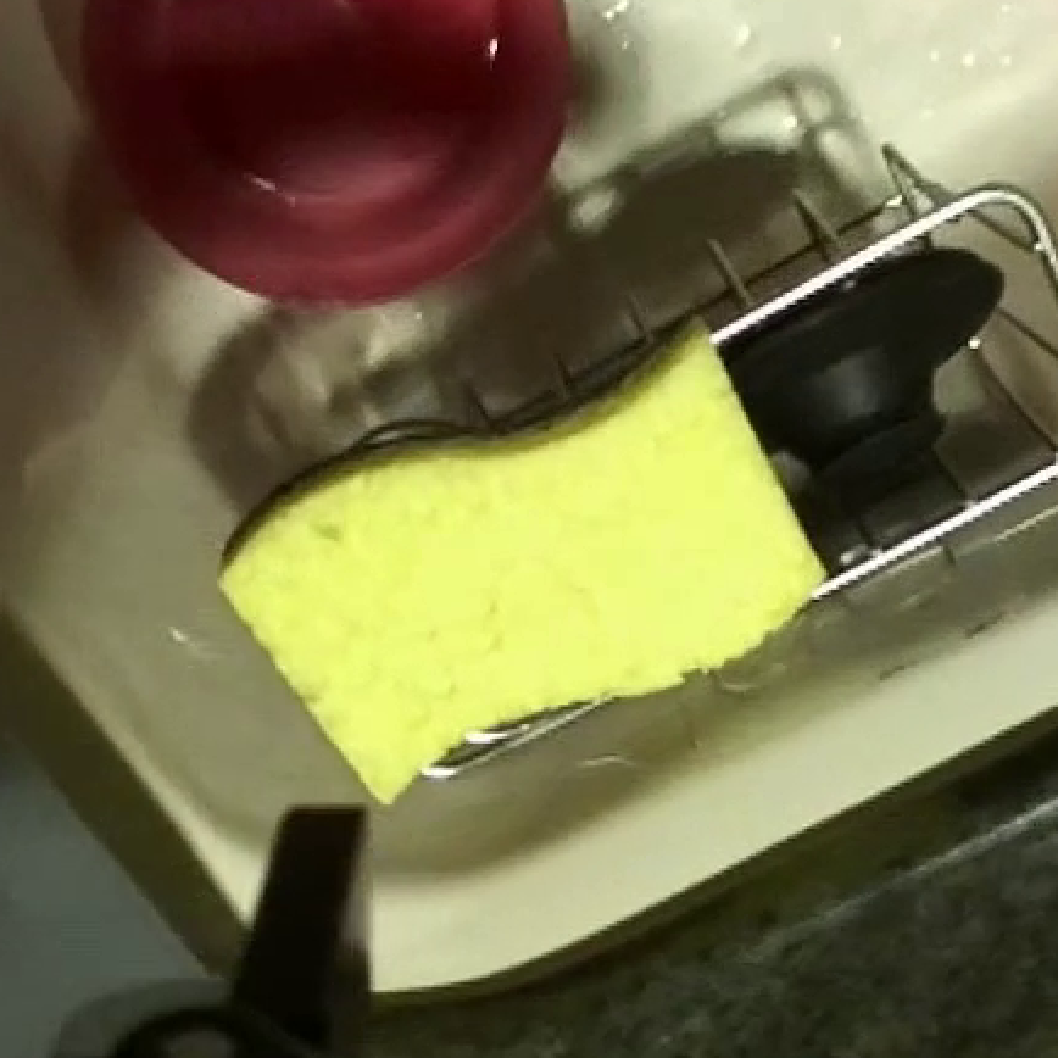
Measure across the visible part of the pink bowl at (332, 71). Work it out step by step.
True span ≈ 12.4 cm
Edges: (84, 56), (569, 56)
Span in the image = 569 - 84 = 485 px
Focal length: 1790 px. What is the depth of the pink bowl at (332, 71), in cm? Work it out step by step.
Depth = focal length · true span / span in the image = 1790 · 12.4 / 485 = 45.8 cm
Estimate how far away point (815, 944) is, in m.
0.382
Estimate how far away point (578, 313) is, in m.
0.522
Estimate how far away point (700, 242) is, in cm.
51.4
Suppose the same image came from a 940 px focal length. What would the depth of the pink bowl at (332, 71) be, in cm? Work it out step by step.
Depth = focal length · true span / span in the image = 940 · 12.4 / 485 = 24.0 cm
